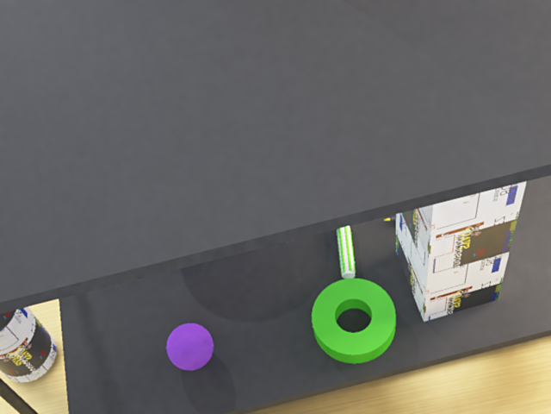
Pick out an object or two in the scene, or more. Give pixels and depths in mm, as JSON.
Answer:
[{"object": "screwdriver", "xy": [346, 253], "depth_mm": 763}]

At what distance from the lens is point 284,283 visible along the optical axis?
76.7 centimetres

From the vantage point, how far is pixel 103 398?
0.728 metres

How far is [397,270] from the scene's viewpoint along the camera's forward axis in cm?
76.1

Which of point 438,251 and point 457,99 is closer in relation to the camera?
point 457,99

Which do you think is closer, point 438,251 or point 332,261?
point 438,251

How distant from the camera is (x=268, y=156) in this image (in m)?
0.520

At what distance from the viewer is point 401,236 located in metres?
0.722

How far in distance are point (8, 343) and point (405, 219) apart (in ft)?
1.118

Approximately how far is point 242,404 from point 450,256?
0.217 m

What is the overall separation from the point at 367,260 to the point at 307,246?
5.7cm

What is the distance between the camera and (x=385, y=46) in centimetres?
55.7

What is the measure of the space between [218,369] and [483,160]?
33.3 cm

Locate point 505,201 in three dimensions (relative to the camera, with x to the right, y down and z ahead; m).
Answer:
(0.163, -0.004, 0.594)

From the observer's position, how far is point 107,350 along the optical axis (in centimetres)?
75.1

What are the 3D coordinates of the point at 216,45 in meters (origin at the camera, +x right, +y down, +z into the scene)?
(-0.040, -0.110, 0.575)

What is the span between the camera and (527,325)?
71.9 cm

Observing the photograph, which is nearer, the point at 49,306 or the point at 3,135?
the point at 3,135
